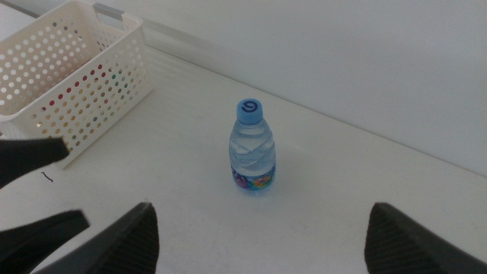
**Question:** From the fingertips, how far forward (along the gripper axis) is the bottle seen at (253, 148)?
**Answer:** 30.9 centimeters.

